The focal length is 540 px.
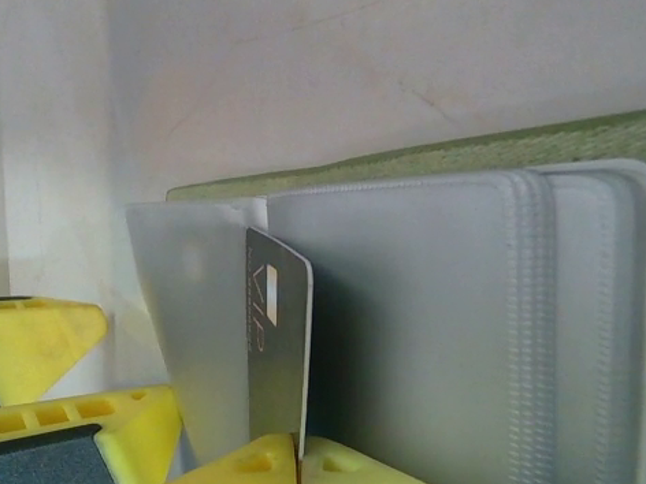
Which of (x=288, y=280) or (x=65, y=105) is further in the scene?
(x=65, y=105)

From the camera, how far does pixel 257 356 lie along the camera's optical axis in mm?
124

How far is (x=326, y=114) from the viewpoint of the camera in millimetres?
115

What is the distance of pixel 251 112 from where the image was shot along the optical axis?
139 mm

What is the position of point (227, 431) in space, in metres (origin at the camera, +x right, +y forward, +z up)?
(-0.026, 0.144, -0.052)

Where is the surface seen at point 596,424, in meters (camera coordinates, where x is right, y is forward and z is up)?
(0.033, 0.066, -0.022)

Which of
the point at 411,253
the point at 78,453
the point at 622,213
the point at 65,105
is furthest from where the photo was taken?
the point at 65,105

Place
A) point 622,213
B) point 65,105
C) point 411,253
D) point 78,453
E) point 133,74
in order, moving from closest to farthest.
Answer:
point 622,213 < point 411,253 < point 78,453 < point 133,74 < point 65,105

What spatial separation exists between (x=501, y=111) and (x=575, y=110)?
0.037 feet

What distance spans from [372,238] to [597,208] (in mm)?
36

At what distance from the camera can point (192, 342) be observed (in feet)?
0.520

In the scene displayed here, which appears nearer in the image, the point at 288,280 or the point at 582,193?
the point at 582,193

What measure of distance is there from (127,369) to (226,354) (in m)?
0.118

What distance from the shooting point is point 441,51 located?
0.297ft

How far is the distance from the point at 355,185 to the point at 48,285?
356 millimetres

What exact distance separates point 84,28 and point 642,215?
27.5 cm

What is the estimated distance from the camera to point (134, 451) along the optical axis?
138 millimetres

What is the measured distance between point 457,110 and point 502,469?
0.054 meters

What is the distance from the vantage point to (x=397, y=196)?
0.088m

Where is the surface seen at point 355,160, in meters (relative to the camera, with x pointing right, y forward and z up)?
(0.006, 0.108, 0.016)

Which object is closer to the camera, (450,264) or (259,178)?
(450,264)

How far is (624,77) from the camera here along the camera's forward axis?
2.70 inches

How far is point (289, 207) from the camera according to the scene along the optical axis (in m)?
0.115
